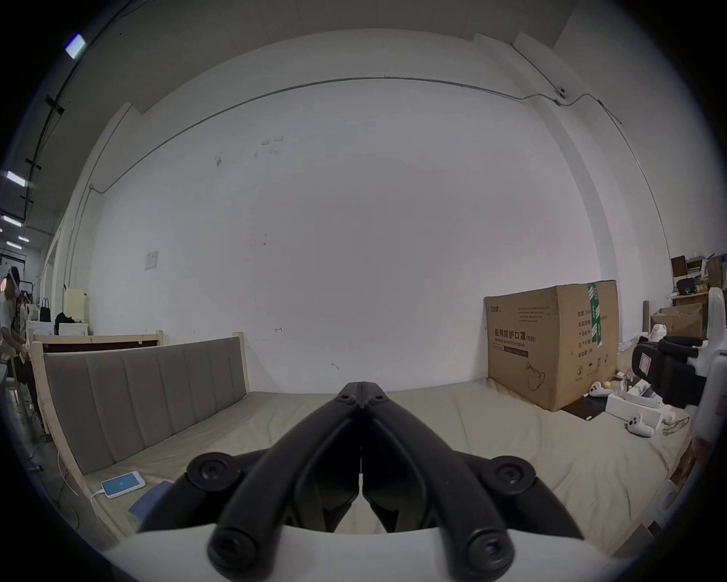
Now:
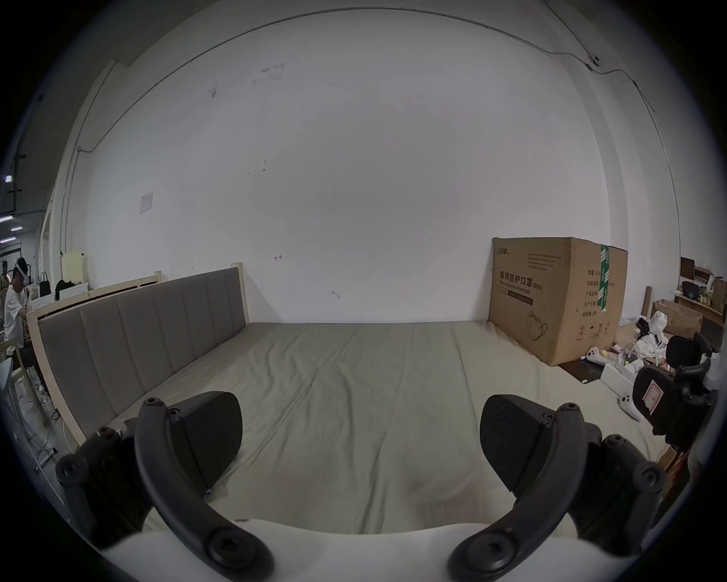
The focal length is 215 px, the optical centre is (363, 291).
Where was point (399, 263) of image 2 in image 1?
[395, 333]
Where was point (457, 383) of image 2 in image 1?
[458, 444]
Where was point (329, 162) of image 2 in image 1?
[325, 238]
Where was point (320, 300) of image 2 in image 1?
[319, 371]
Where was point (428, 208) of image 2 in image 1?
[419, 277]
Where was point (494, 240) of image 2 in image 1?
[486, 299]
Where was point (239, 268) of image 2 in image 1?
[240, 338]
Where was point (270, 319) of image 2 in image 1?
[270, 389]
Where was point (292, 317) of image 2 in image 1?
[292, 387]
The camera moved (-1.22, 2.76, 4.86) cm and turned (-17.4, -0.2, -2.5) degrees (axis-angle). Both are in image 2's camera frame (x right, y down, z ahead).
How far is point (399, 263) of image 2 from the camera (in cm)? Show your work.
Match in image 1: (395, 333)
Lens distortion: small
Corrected for the turn = (395, 333) rotated by (17.4, 0.2, 2.5) degrees = (395, 268)
Disparity in y = 268 − 263 = 5 px, too small to triangulate
Depth ≈ 116.3 cm
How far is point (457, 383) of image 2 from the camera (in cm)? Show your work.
Match in image 1: (458, 444)
Lens distortion: too large to triangulate
Depth ≈ 60.6 cm
